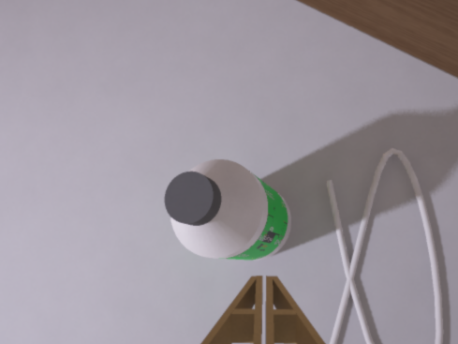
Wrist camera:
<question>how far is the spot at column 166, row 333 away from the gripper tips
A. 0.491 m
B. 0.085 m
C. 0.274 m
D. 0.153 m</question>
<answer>C. 0.274 m</answer>
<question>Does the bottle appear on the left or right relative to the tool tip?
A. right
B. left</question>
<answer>B. left</answer>
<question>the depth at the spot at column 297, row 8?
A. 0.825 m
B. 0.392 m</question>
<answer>B. 0.392 m</answer>
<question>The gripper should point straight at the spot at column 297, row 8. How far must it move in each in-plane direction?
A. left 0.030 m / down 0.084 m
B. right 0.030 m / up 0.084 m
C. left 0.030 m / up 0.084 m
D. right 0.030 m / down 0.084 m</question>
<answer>B. right 0.030 m / up 0.084 m</answer>
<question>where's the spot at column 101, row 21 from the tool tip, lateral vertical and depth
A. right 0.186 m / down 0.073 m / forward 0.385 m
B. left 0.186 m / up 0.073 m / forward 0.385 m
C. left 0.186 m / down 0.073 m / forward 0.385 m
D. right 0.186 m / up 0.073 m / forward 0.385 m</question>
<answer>B. left 0.186 m / up 0.073 m / forward 0.385 m</answer>
